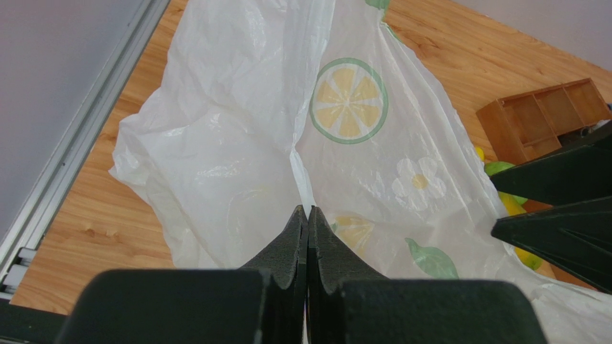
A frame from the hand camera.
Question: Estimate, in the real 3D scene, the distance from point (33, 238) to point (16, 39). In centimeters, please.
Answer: About 21.9 centimeters

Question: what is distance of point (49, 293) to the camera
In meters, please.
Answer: About 0.331 meters

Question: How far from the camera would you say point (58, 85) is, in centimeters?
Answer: About 38.0 centimeters

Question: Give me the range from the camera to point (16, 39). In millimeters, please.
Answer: About 309 millimeters

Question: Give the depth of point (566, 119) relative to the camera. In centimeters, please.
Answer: About 57.7 centimeters

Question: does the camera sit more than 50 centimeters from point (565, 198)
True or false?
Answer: False

